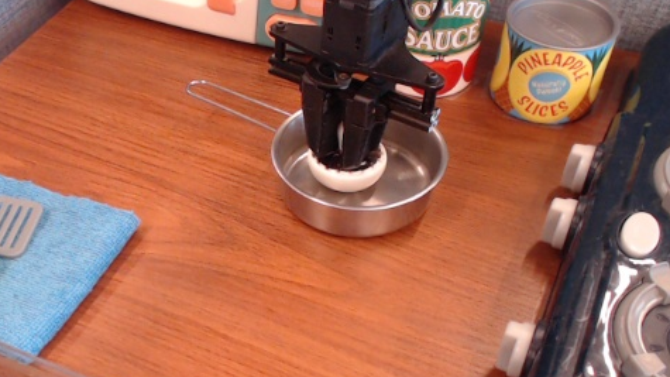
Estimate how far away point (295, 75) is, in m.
0.477
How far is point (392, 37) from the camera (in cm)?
44.9
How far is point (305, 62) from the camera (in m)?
0.476
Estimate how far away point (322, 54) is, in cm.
44.9
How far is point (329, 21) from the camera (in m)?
0.434
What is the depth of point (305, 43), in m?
0.457
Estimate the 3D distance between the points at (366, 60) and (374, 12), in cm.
2.6
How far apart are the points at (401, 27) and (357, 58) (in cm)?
3.6
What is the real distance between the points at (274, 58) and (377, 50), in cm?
6.6
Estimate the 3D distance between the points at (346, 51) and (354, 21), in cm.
1.8
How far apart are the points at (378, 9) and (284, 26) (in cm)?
6.7
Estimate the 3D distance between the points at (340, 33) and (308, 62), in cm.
4.5
